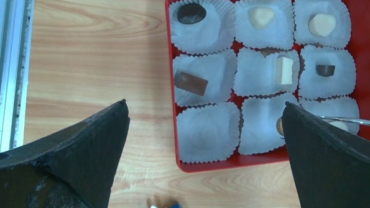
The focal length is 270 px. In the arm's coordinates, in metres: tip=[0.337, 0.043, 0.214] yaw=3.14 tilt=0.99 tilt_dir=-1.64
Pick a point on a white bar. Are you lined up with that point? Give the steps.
White bar: at (284, 70)
Where the gripper would land if lowered straight down: (189, 103)
Offset right in the image: about 0.120 m
Offset up in the image: about 0.044 m
Image right, in the arm's axes = (cos(yaw), sin(yaw)) = (cos(3.14), sin(3.14)) = (-1.000, 0.002)
Image up, in the arm's axes = (-sin(yaw), cos(yaw)) = (-0.002, -1.000)
Move = offset right * image right + offset up * image up = 0.120 * (-1.000, 0.002) + 0.044 * (-0.002, -1.000) = (-0.120, -0.044) m
Goal = tip + move = (0.337, 0.043) + (-0.120, -0.044) = (0.217, -0.001) m
Distance to move = sqrt((-0.120)^2 + (-0.044)^2) = 0.128 m
Lined up (within 0.02 m)? 0.128 >= 0.02, so no
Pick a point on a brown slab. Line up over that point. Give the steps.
Brown slab: at (191, 83)
Where the gripper would land if lowered straight down: (189, 103)
Offset right in the image: about 0.002 m
Offset up in the image: about 0.025 m
Image right, in the arm's axes = (cos(yaw), sin(yaw)) = (cos(3.14), sin(3.14)) = (-1.000, 0.002)
Image up, in the arm's axes = (-sin(yaw), cos(yaw)) = (-0.002, -1.000)
Move = offset right * image right + offset up * image up = 0.002 * (-1.000, 0.002) + 0.025 * (-0.002, -1.000) = (-0.002, -0.025) m
Goal = tip + move = (0.337, 0.043) + (-0.002, -0.025) = (0.335, 0.018) m
Distance to move = sqrt((-0.002)^2 + (-0.025)^2) = 0.025 m
Lined up already (within 0.02 m)? 0.025 >= 0.02, so no
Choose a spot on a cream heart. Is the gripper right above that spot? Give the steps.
Cream heart: at (261, 18)
Where the gripper would land if lowered straight down: (189, 103)
Offset right in the image: about 0.092 m
Offset up in the image: about 0.112 m
Image right, in the arm's axes = (cos(yaw), sin(yaw)) = (cos(3.14), sin(3.14)) = (-1.000, 0.002)
Image up, in the arm's axes = (-sin(yaw), cos(yaw)) = (-0.002, -1.000)
Move = offset right * image right + offset up * image up = 0.092 * (-1.000, 0.002) + 0.112 * (-0.002, -1.000) = (-0.092, -0.112) m
Goal = tip + move = (0.337, 0.043) + (-0.092, -0.112) = (0.245, -0.069) m
Distance to move = sqrt((-0.092)^2 + (-0.112)^2) = 0.145 m
Lined up (within 0.02 m)? 0.145 >= 0.02, so no
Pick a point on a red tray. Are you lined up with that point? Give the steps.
Red tray: at (367, 57)
Where the gripper would land if lowered straight down: (189, 103)
Offset right in the image: about 0.225 m
Offset up in the image: about 0.061 m
Image right, in the arm's axes = (cos(yaw), sin(yaw)) = (cos(3.14), sin(3.14)) = (-1.000, 0.002)
Image up, in the arm's axes = (-sin(yaw), cos(yaw)) = (-0.002, -1.000)
Move = offset right * image right + offset up * image up = 0.225 * (-1.000, 0.002) + 0.061 * (-0.002, -1.000) = (-0.225, -0.061) m
Goal = tip + move = (0.337, 0.043) + (-0.225, -0.061) = (0.112, -0.018) m
Distance to move = sqrt((-0.225)^2 + (-0.061)^2) = 0.233 m
Lined up (within 0.02 m)? 0.233 >= 0.02, so no
